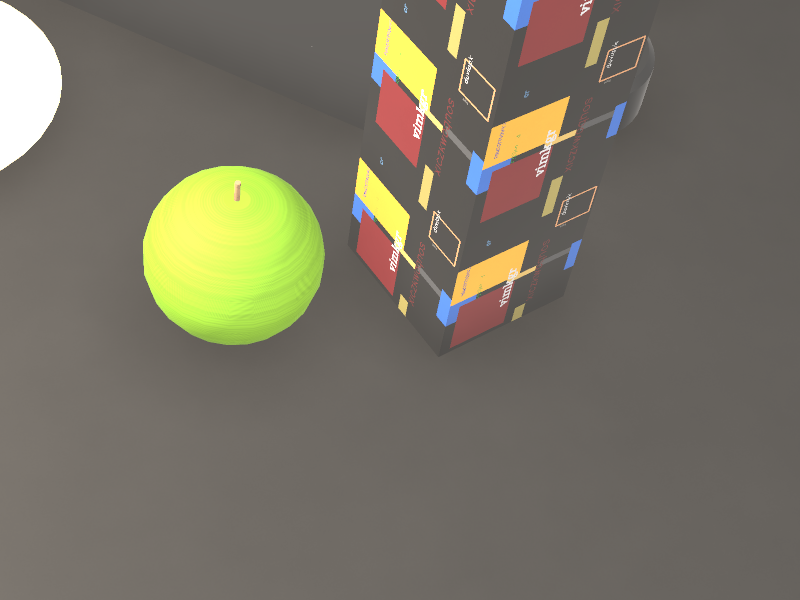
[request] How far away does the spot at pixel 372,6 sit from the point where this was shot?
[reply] 691 mm
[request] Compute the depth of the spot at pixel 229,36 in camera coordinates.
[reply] 746 mm
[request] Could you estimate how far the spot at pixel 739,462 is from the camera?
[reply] 652 mm
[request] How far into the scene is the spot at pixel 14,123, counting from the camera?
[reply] 710 mm
